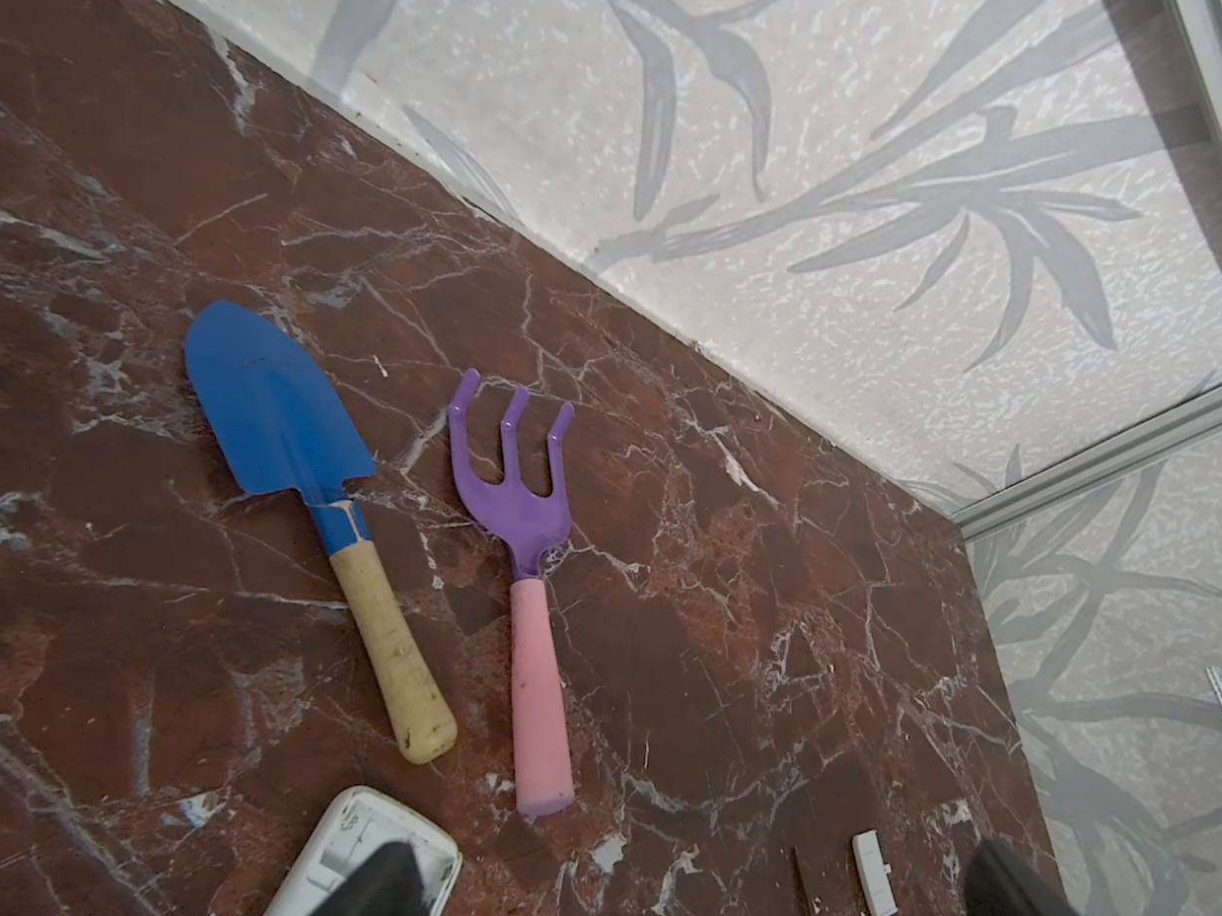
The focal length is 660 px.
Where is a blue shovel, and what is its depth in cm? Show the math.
Location: (267, 396)
Opposite edges: (212, 304), (455, 737)
Apparent size = sqrt((455 - 212)^2 + (737 - 304)^2) = 497 px
True size: about 20.9 cm
Depth = focal length * true size / apparent size = 660 * 20.9 / 497 = 27.8 cm
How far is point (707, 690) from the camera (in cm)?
41.9
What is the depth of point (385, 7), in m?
0.391
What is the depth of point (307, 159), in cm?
36.7
